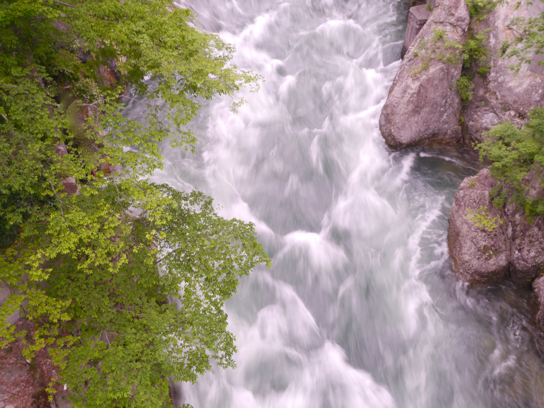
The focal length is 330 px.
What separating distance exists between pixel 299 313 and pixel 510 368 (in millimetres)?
6204

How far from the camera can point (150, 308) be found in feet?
25.4

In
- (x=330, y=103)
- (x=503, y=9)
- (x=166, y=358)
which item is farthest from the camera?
(x=330, y=103)

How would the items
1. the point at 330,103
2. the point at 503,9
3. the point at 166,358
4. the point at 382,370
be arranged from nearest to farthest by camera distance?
the point at 166,358
the point at 382,370
the point at 503,9
the point at 330,103

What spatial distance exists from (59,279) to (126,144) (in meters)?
3.67

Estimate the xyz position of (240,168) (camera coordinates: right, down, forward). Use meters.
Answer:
(-1.42, -1.61, 14.93)

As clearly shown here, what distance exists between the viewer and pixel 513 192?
1022 cm

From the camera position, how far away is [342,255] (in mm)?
12556

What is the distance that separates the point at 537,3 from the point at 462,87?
340 centimetres

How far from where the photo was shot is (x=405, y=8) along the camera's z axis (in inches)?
754

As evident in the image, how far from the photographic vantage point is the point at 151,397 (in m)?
6.81

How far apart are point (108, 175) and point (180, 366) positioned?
7427 millimetres

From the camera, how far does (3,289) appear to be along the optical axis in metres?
8.52

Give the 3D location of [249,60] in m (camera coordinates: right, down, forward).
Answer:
(-1.25, -7.83, 17.98)

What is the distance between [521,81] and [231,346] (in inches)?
527

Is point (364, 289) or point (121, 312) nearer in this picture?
point (121, 312)

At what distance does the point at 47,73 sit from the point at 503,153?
12903 mm

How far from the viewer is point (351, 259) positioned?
12452 mm

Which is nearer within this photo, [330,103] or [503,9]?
[503,9]

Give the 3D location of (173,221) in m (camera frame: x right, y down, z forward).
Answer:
(-2.51, 0.43, 8.37)

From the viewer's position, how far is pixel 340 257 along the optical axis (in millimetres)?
12509

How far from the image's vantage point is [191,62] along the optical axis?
8559mm
